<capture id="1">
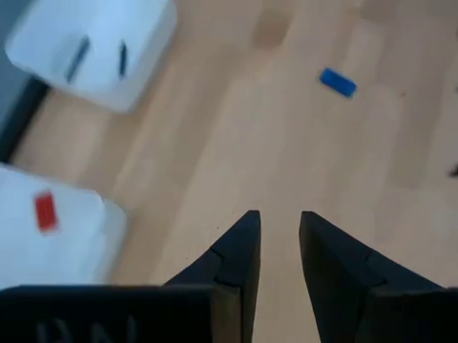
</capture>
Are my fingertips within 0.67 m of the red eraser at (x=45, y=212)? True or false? true
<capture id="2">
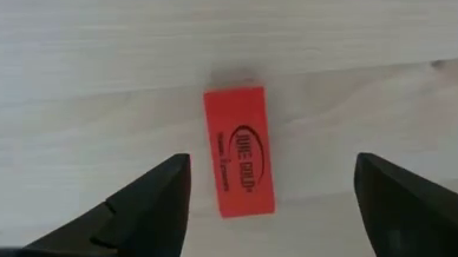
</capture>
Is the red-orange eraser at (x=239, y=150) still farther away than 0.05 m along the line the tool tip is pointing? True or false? false
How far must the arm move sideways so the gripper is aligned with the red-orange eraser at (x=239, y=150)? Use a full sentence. For the fingers to line up with the red-orange eraser at (x=239, y=150), the hand should shift 0.008 m to the left.
